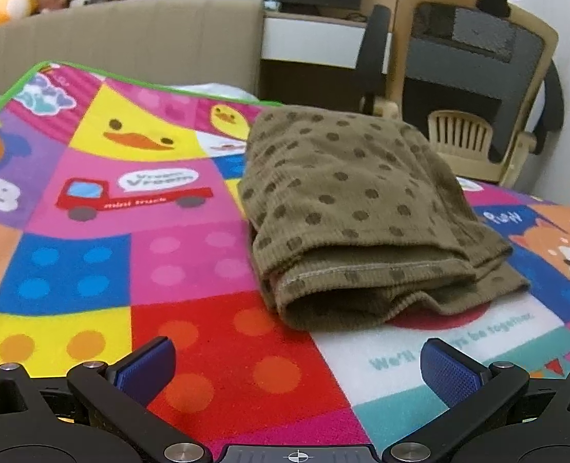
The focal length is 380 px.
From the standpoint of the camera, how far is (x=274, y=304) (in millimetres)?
216

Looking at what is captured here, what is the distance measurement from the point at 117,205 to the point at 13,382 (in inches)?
11.37

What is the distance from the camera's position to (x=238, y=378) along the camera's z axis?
171mm

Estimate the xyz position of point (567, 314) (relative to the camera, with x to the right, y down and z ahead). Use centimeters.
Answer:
(21.0, 6.1, 22.7)

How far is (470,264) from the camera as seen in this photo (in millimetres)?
259

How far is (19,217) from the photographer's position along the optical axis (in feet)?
0.894

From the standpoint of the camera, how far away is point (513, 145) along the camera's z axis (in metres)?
0.953

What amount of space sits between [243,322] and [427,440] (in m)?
0.155

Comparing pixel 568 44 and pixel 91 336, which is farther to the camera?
pixel 568 44

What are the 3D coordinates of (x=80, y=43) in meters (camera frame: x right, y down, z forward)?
(-0.766, -0.705, 1.170)

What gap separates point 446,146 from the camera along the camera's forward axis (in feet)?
3.205

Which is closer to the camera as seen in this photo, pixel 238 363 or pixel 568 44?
pixel 238 363

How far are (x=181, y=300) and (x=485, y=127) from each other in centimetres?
101.0

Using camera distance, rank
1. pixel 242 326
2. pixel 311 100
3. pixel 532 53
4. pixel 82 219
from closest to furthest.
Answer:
pixel 242 326
pixel 82 219
pixel 532 53
pixel 311 100

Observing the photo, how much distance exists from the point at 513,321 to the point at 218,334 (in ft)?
0.620

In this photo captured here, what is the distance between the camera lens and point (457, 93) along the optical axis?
3.066 ft

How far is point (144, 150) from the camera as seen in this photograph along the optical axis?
498 millimetres

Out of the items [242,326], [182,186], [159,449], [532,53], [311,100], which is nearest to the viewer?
[159,449]

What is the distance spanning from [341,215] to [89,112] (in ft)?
1.459

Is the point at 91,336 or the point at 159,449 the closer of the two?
the point at 159,449

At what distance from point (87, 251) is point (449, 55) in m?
0.968

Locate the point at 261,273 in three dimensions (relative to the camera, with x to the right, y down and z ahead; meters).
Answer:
(-0.013, 0.023, 0.208)

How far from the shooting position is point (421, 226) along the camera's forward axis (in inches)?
9.03
